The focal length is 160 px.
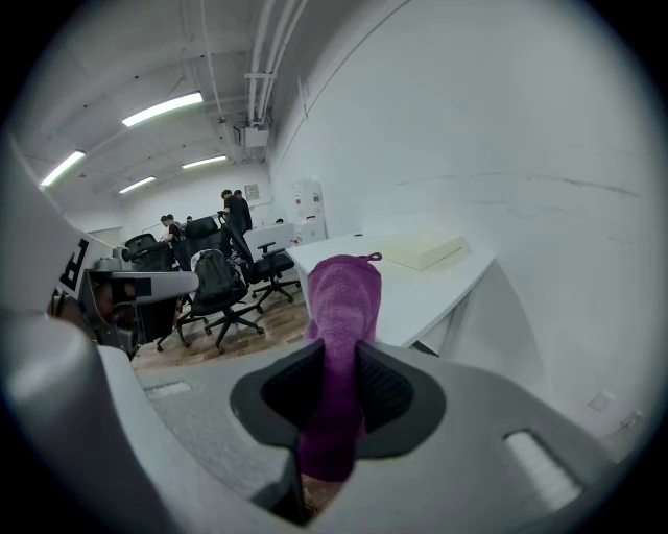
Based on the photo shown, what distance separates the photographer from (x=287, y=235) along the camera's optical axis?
2.848 meters

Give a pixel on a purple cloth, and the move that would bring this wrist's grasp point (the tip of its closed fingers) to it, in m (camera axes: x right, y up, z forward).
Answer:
(340, 297), offset (0.011, 0.029, 0.003)

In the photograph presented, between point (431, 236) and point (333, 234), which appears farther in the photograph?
point (333, 234)

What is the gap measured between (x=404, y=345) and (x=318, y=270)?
223 mm

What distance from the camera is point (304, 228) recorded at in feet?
5.806

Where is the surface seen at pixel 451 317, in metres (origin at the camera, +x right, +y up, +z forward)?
(0.570, -0.267, 0.654)

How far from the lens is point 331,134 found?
1208 mm

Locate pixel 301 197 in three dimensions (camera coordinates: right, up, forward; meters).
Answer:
(-0.389, 0.747, 1.696)

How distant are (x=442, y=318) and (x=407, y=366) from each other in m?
0.303

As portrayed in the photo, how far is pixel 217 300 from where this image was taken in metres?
1.084

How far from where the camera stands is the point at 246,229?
2.957 metres

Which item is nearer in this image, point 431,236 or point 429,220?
point 431,236

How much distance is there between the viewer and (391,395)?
62 millimetres

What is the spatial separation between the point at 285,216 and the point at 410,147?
3.432 metres

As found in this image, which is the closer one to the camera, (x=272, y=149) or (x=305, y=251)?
(x=305, y=251)

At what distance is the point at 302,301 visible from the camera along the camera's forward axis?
5.944 feet

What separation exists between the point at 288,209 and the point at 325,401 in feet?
11.614

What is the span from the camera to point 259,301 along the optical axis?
177.6 cm
